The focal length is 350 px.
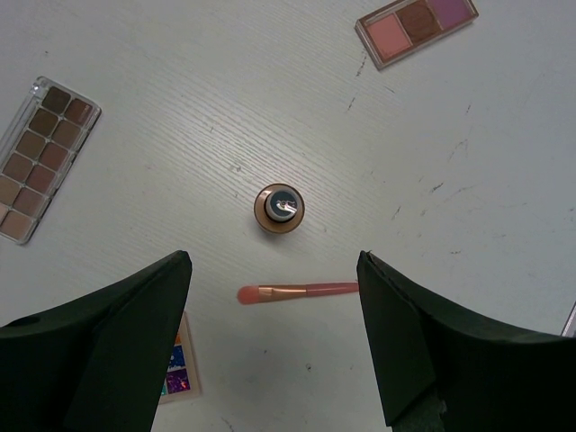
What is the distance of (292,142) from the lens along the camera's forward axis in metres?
0.306

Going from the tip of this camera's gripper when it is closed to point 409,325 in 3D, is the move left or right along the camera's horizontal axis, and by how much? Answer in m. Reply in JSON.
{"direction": "right", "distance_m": 0.037}

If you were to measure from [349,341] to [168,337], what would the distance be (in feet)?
0.695

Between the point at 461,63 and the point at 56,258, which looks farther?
the point at 461,63

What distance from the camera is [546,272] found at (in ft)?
1.048

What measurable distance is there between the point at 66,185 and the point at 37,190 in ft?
0.072

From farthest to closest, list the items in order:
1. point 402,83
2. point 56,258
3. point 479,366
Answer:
point 402,83 > point 56,258 > point 479,366

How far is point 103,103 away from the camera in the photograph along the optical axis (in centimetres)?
29.5

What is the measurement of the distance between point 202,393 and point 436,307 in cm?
26.0

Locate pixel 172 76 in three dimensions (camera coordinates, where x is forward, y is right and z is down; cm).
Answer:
(30.1, -9.9, -12.5)

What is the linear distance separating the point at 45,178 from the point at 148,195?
0.276 feet

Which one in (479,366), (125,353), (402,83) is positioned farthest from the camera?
(402,83)

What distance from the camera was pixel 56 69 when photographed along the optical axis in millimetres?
293

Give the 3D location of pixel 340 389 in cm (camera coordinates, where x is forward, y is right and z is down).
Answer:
(30.0, 4.5, 14.4)

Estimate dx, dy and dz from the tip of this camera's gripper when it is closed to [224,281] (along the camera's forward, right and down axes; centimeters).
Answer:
(14.7, -4.7, 3.4)

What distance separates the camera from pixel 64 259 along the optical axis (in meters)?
0.287

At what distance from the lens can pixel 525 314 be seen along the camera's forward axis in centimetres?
31.6

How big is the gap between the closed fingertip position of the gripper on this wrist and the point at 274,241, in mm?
152

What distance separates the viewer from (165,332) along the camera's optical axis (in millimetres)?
121

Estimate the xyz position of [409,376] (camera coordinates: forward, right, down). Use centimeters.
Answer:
(8.8, 3.0, 3.9)

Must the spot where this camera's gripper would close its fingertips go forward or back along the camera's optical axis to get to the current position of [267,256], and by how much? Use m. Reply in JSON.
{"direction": "forward", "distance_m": 0.151}

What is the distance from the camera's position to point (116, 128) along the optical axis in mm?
295

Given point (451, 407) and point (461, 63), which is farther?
point (461, 63)

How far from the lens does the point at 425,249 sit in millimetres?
311

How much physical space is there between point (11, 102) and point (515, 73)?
1.459ft

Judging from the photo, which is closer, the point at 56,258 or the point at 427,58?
the point at 56,258

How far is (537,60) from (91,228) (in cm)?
42.9
